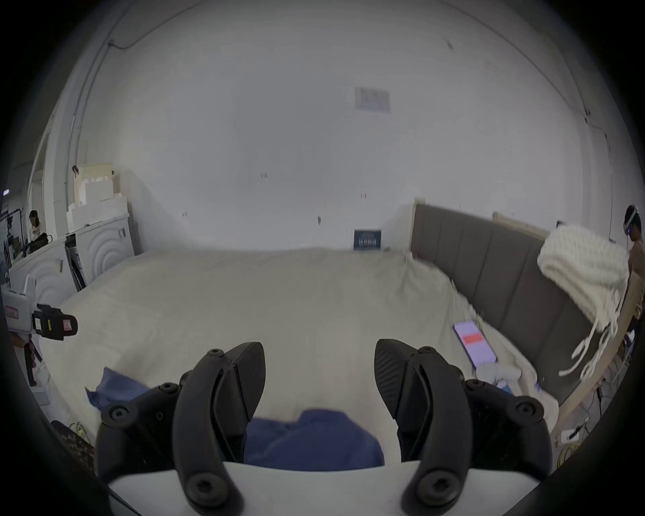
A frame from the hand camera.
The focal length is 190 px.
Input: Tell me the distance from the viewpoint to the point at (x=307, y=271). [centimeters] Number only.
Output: 85
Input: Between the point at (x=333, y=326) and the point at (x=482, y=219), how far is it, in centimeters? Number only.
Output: 62
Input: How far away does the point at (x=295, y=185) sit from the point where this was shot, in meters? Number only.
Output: 1.09
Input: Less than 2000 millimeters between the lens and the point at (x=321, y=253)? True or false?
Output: true
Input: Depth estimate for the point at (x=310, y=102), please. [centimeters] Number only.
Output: 91
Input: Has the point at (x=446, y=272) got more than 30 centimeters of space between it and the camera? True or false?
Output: true
